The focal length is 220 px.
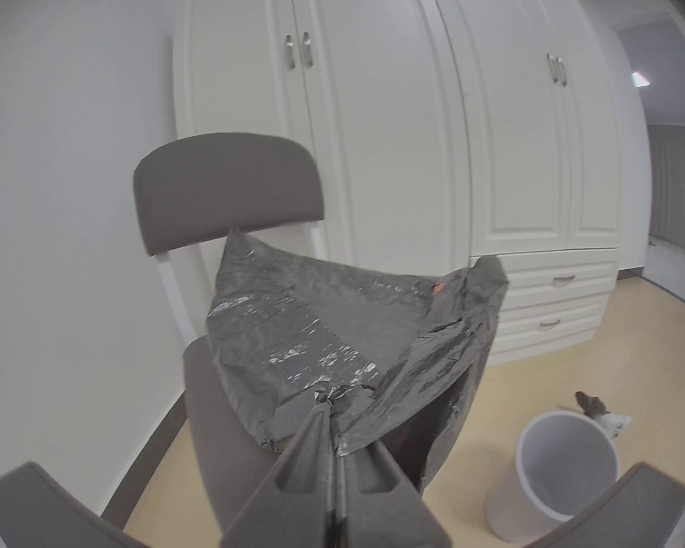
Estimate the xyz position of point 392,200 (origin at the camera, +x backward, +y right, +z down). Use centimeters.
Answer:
(-55.9, 13.0, -19.2)

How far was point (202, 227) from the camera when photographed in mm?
350

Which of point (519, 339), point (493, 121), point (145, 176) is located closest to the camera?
point (145, 176)

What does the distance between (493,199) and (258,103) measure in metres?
0.681

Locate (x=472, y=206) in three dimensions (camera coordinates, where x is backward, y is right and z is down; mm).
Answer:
(-551, 355, -188)

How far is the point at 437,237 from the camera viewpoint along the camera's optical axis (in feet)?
1.917

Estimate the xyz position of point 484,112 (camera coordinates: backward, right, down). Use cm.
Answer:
(-46.5, 38.1, -43.9)

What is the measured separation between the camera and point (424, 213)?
56.6cm

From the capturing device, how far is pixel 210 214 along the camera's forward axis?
357 mm

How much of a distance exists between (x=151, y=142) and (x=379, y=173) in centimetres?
65.3

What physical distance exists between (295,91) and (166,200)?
42.0cm

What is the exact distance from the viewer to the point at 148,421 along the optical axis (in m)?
0.459

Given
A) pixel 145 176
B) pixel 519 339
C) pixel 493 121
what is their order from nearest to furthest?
1. pixel 145 176
2. pixel 493 121
3. pixel 519 339

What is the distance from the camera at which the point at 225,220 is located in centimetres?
37.5

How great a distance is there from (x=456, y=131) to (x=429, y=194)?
0.187m

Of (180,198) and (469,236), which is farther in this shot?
(469,236)

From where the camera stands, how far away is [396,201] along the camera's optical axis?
0.560m

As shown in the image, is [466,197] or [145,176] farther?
[466,197]

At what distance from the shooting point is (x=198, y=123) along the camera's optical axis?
0.497 metres

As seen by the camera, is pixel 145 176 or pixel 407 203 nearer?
pixel 145 176

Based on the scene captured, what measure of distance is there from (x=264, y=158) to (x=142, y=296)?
1.961 ft

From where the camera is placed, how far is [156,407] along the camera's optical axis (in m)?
0.510

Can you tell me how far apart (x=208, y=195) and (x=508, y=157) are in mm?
740
